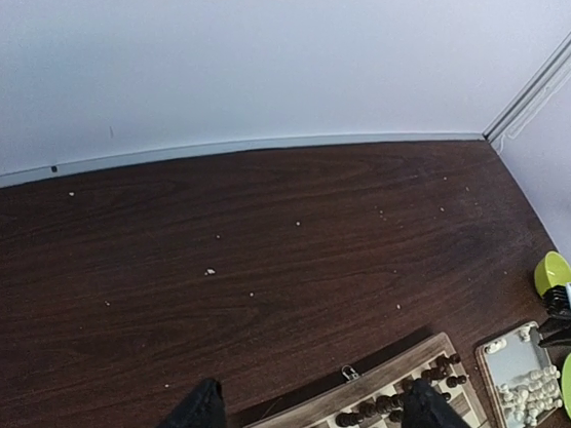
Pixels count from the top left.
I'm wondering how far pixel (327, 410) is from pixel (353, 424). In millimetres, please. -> approx. 36 millimetres
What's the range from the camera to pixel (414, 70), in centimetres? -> approx. 52.4 centimetres
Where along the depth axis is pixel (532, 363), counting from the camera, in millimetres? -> approx. 445 millimetres
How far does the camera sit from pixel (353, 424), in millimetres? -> approx. 294 millimetres
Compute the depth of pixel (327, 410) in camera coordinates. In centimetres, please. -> approx. 32.1 centimetres
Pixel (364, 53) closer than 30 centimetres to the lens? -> no
